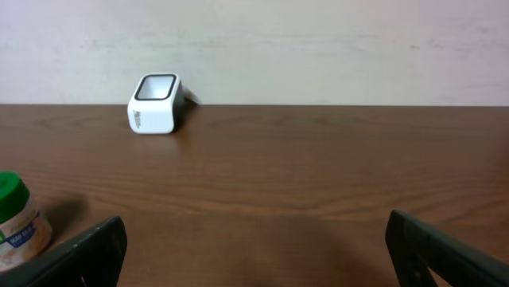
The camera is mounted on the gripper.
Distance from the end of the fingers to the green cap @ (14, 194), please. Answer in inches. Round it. 11in
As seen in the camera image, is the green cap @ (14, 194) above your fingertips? yes
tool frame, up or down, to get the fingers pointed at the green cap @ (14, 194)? down
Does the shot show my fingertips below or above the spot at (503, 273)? above
